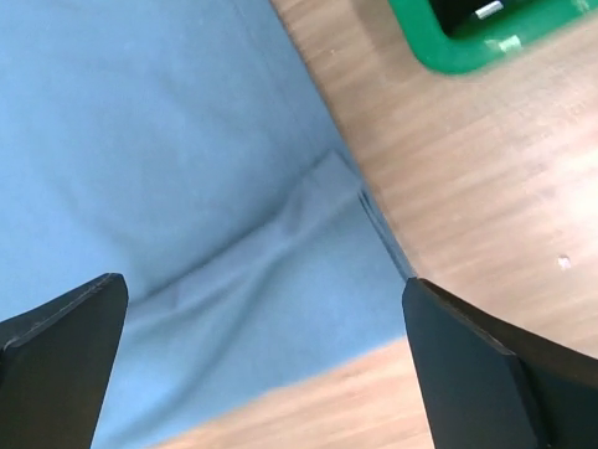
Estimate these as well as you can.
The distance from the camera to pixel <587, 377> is 7.5 centimeters.
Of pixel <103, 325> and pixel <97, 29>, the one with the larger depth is pixel <97, 29>.
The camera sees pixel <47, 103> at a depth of 28.0 centimeters.
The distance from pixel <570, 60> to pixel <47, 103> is 27.5 centimeters.
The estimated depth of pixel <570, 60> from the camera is 22.0 centimeters.
